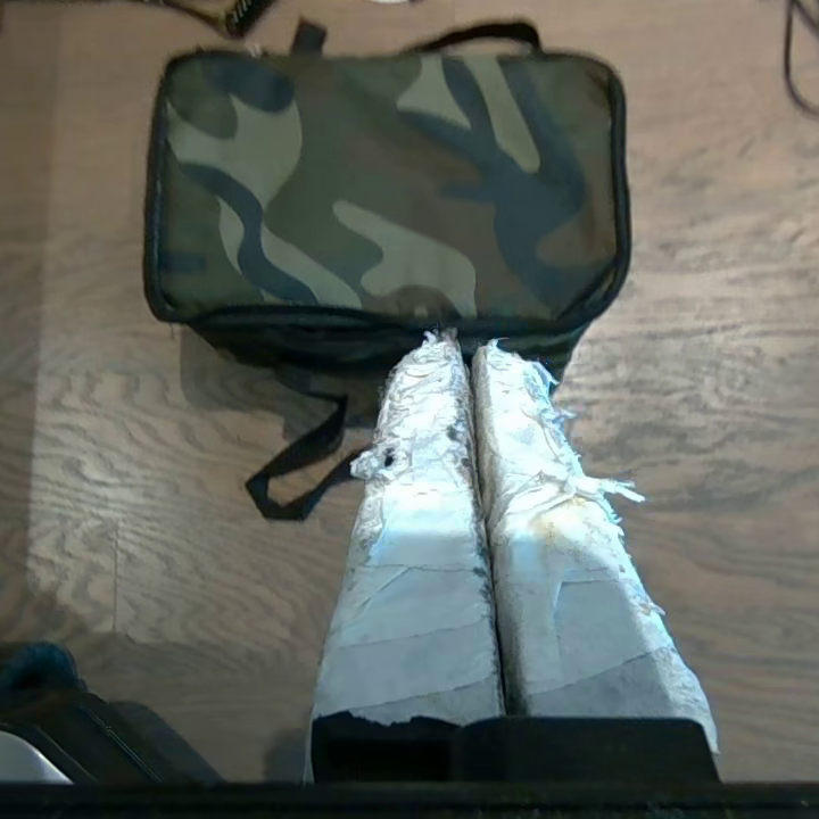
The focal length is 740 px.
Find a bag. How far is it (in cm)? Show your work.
Pixel: (390, 189)
Edge pixels: (148, 197), (627, 200)
Size in the image = √((627 − 148)² + (200 − 197)²) = 479 px
Real size ≈ 31.2 cm
Distance from the camera = focal length × real size ÷ size in the image = 740 × 31.2 ÷ 479 = 48.2 cm
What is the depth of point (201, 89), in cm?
48.9
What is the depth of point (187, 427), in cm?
64.1
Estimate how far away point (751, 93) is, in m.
0.651
